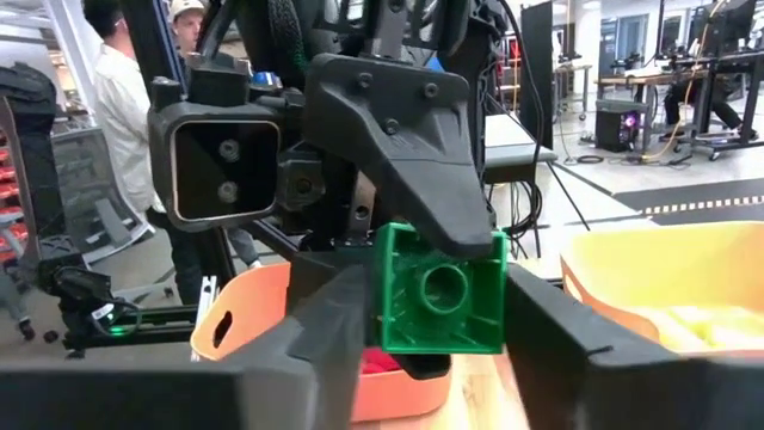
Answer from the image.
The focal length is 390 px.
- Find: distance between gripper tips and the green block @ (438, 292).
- roughly 7mm
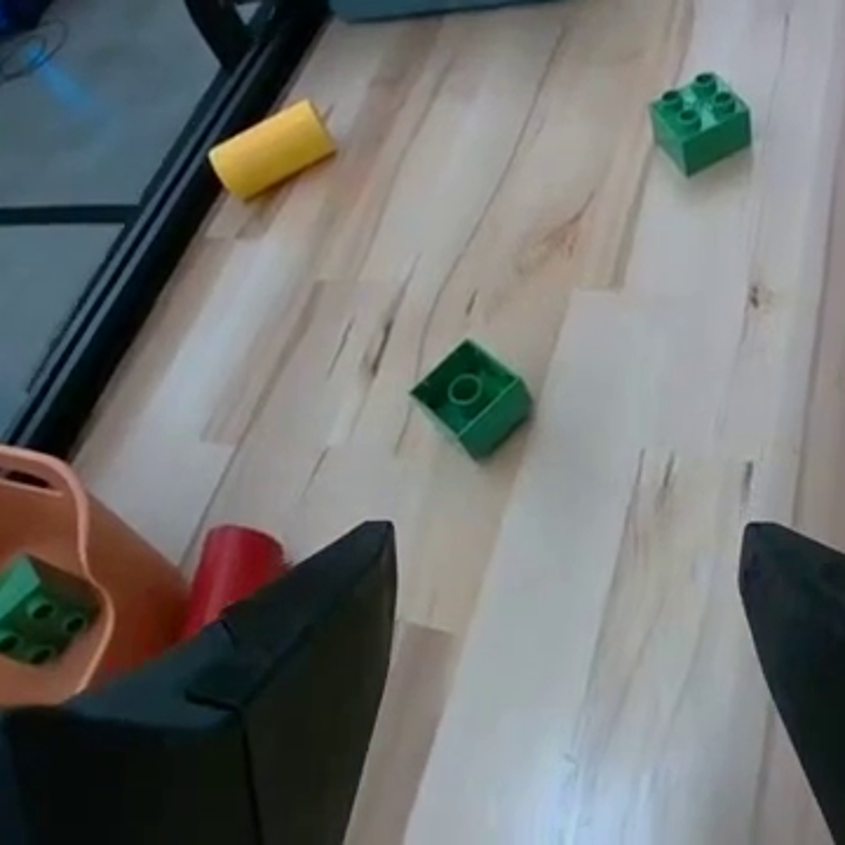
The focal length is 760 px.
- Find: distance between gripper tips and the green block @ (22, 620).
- roughly 261mm
